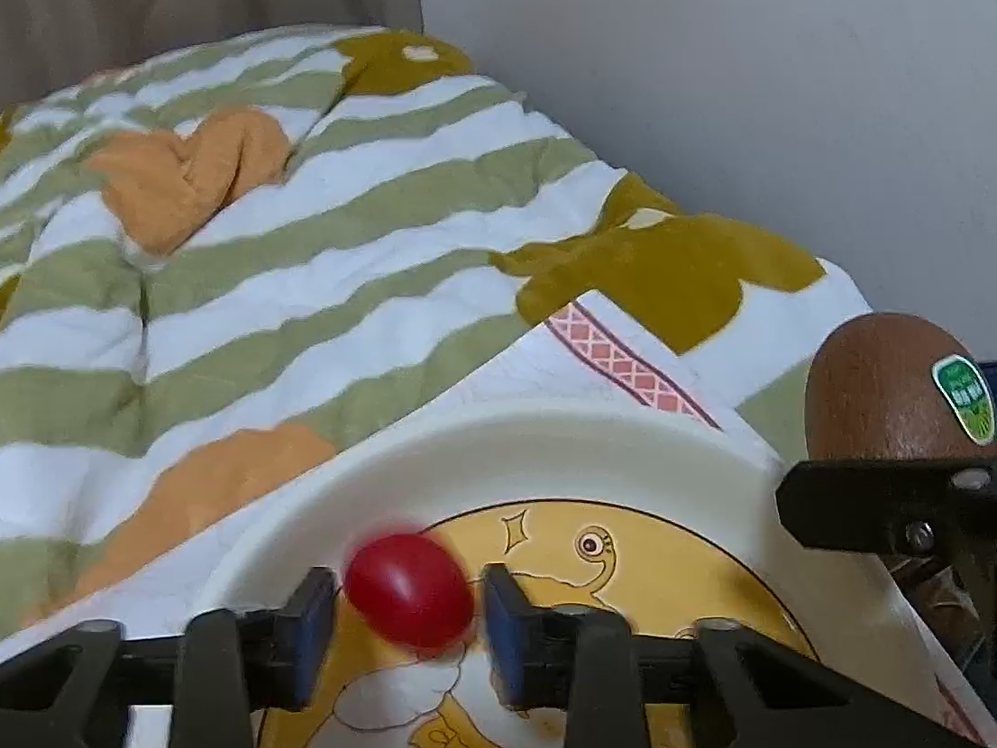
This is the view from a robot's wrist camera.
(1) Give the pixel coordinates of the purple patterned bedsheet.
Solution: Purple patterned bedsheet not visible.
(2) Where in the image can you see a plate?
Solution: x=499, y=443
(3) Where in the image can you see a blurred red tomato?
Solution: x=409, y=589
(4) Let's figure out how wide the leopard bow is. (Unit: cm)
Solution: Not found.
